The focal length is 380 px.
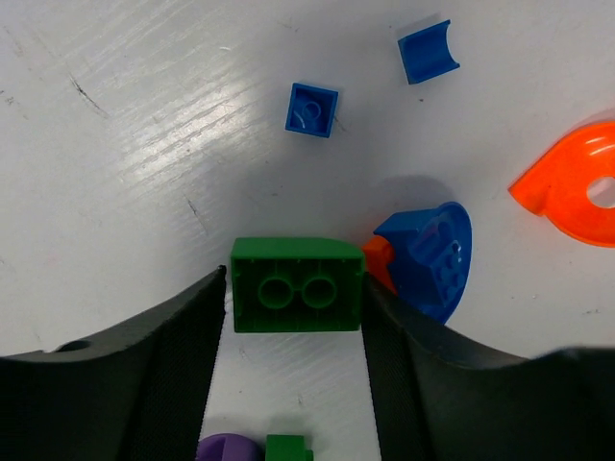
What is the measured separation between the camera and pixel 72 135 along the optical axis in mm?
136

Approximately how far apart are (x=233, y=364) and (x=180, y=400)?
0.078 meters

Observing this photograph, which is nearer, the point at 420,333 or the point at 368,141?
the point at 420,333

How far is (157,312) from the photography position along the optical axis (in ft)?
0.327

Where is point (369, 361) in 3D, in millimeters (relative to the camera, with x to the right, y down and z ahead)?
(21, 42, 123)

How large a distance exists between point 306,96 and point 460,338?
0.093 m

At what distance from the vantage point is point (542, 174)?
0.483 feet

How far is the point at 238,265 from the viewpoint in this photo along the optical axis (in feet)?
0.440

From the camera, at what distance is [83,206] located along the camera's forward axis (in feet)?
0.475

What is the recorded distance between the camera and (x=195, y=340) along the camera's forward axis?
10.9 centimetres

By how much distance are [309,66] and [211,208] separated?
0.212 feet

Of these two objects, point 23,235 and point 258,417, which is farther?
point 258,417

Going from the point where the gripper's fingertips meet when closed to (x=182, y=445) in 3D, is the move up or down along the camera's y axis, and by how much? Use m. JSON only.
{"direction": "down", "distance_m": 0.039}

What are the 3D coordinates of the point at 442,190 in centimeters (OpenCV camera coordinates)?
(5.5, -1.7, 15.1)

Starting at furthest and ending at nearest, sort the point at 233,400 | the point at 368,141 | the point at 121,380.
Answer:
the point at 233,400 → the point at 368,141 → the point at 121,380

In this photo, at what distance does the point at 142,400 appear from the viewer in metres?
0.075

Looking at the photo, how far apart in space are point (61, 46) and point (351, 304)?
13.6cm

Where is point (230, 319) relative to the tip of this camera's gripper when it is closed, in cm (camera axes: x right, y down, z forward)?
(-2.8, 2.0, 1.6)

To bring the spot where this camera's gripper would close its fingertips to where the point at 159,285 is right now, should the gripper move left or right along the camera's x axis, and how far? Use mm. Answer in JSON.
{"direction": "left", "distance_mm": 56}

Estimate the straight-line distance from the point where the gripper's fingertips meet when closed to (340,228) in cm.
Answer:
2.8

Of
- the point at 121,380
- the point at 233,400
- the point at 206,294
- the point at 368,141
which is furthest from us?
the point at 233,400

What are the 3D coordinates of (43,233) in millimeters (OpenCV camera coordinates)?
(-104, 0, 148)

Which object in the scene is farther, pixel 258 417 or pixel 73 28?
pixel 258 417

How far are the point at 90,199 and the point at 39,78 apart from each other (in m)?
0.044

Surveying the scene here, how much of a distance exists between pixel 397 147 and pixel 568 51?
0.070 metres

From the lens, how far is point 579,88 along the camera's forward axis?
141 mm

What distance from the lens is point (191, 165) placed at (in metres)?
0.142
